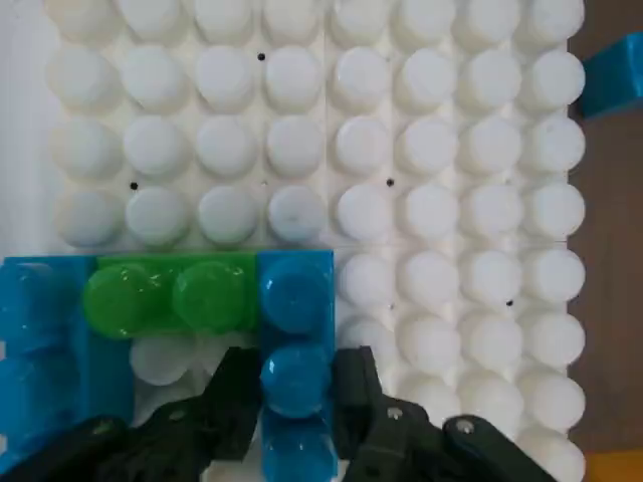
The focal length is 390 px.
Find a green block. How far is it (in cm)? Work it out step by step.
Position in the image: (151, 293)
Opposite edges: (169, 255), (171, 332)
Span in the image = √((171 - 169)² + (332 - 255)²) = 77 px
True span ≈ 2.9 cm
Distance from the camera = focal length · true span / span in the image = 390 · 2.9 / 77 = 14.7 cm
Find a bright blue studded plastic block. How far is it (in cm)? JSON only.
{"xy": [295, 278], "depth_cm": 13.7}
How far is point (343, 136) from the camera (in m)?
0.18
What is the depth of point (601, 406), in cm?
23.1
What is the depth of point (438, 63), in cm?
18.0
